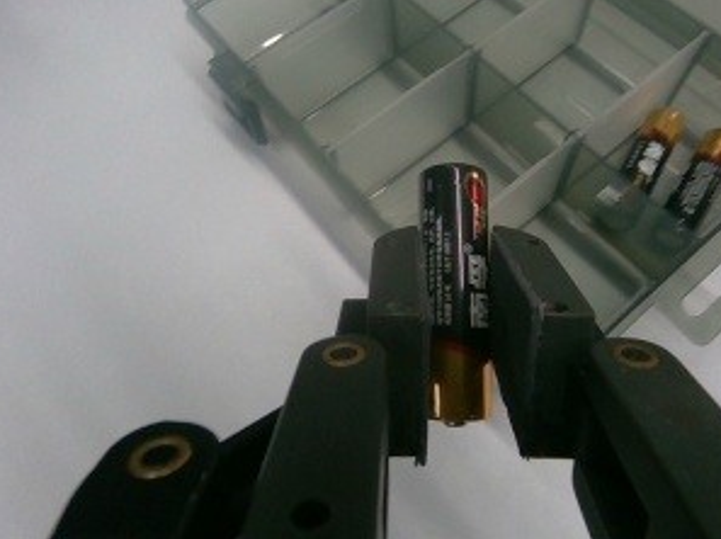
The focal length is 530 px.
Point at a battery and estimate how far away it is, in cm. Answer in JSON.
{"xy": [452, 183], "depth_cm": 11.1}
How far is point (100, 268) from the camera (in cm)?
20.8
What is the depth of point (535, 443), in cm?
7.8
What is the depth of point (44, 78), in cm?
24.8
